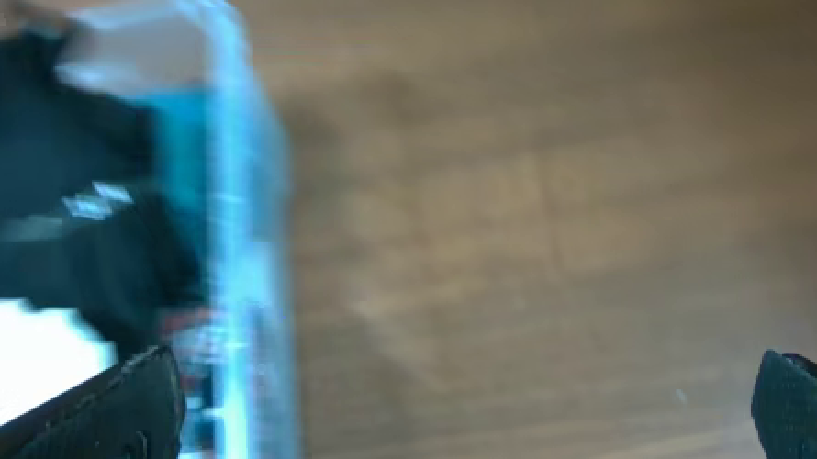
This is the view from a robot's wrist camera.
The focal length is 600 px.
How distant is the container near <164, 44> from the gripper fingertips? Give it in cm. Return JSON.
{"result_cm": 41.1}
